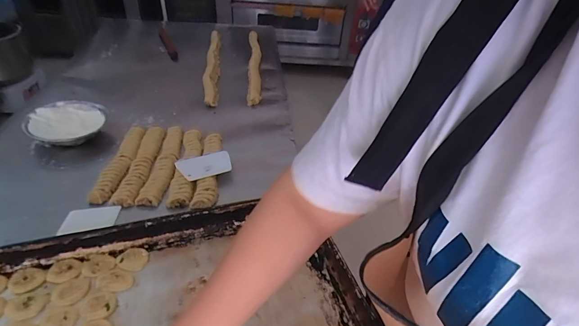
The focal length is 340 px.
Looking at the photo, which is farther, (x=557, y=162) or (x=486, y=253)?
(x=486, y=253)

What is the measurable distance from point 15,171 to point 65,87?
0.524m

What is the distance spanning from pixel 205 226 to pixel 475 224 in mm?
479

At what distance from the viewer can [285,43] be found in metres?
2.818

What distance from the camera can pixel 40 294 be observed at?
49.5cm

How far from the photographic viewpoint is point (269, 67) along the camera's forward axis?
1.362m

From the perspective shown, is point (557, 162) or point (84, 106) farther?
point (84, 106)

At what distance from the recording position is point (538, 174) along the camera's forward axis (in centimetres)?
17.8

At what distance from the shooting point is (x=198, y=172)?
812 mm

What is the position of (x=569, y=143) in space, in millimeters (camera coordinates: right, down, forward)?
(139, -9, 168)

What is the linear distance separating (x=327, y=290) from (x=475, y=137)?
1.296 ft

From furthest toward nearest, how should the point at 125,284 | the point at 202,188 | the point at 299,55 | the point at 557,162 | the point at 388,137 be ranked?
the point at 299,55
the point at 202,188
the point at 125,284
the point at 388,137
the point at 557,162

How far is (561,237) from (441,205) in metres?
0.075

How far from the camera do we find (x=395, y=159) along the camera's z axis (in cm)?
25.4

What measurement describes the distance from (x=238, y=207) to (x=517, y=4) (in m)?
0.503

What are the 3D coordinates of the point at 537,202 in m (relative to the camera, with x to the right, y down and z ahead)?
(0.131, 0.021, 0.179)

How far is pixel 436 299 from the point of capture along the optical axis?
244 mm

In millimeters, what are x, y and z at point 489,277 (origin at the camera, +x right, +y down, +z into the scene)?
(119, 68, 201)

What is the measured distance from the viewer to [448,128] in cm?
22.2

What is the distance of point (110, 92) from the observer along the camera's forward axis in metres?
1.312

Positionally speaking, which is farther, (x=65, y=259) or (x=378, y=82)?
(x=65, y=259)

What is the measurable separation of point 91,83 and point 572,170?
55.70 inches

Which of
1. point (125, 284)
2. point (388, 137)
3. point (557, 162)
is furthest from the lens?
point (125, 284)
